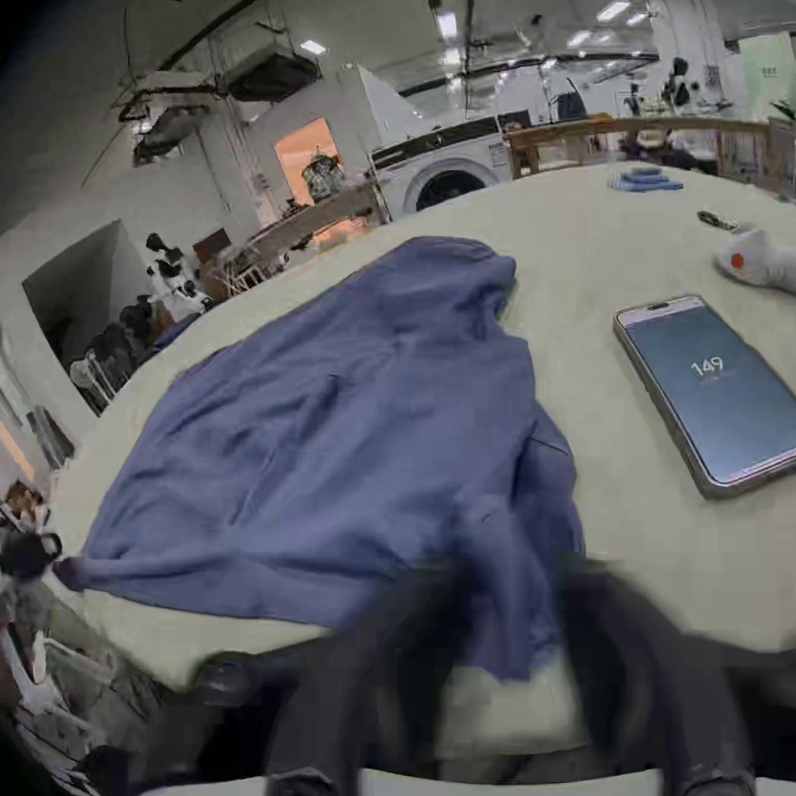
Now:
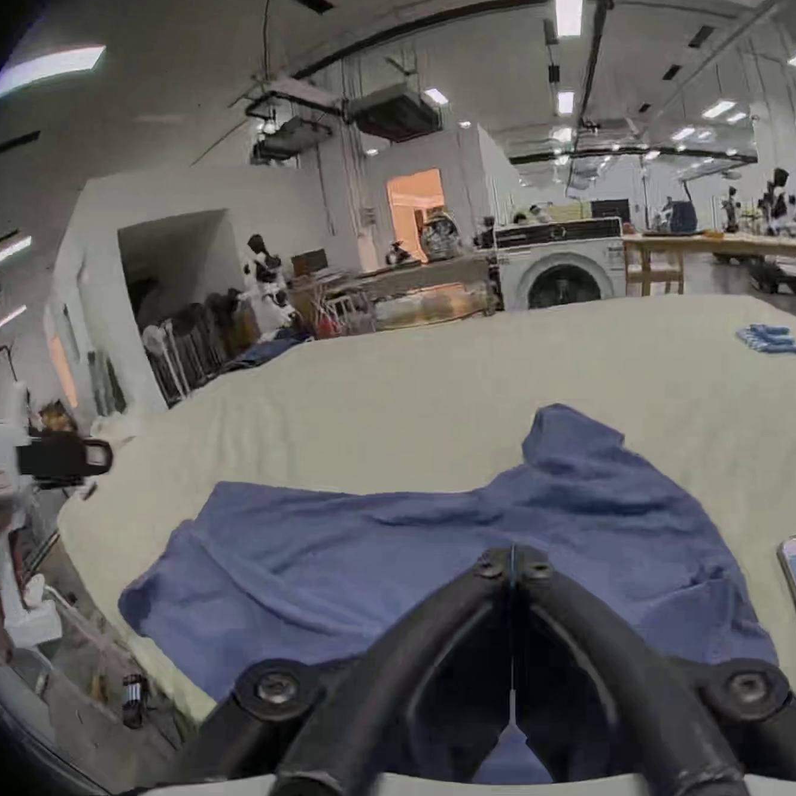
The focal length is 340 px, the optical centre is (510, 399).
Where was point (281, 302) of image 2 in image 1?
[191, 292]
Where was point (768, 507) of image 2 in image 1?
[611, 292]
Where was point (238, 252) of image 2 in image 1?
[140, 257]
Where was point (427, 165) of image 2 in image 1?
[312, 116]
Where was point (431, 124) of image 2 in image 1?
[310, 75]
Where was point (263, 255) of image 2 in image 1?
[163, 252]
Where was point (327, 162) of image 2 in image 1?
[209, 141]
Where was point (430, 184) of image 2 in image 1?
[318, 135]
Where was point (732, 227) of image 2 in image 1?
[638, 122]
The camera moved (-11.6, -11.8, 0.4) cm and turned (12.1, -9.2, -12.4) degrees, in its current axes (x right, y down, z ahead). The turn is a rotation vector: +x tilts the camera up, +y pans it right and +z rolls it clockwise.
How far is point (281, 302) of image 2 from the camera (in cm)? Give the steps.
In image 1: (191, 292)
Lens distortion: too large to triangulate
Depth ≈ 345.1 cm
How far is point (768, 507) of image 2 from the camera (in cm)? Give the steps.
In image 1: (611, 292)
Lens distortion: too large to triangulate
Depth ≈ 26.6 cm
